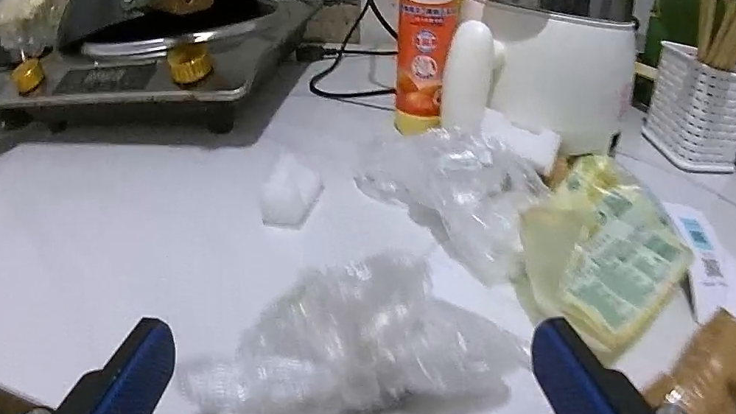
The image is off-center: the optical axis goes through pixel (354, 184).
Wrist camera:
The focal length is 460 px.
- Determine the 3D coordinates of the orange detergent bottle in the camera frame, defined as x right, y up, z forward, and express them in centimetres.
= (6.7, 15.8, 36.0)
